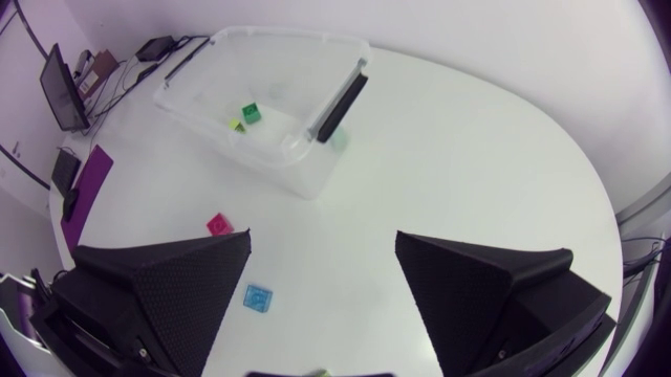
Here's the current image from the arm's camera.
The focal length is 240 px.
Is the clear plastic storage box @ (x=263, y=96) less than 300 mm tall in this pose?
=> Yes
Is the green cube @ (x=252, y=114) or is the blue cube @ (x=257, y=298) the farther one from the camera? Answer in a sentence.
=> Between the green cube @ (x=252, y=114) and the blue cube @ (x=257, y=298), the more distant from the lens is the green cube.
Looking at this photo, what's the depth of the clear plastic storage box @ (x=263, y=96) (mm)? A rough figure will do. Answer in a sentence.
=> The depth of the clear plastic storage box @ (x=263, y=96) is 445 mm.
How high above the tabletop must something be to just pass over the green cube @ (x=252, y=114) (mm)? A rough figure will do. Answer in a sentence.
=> The top of the green cube @ (x=252, y=114) is 22 mm above the tabletop.
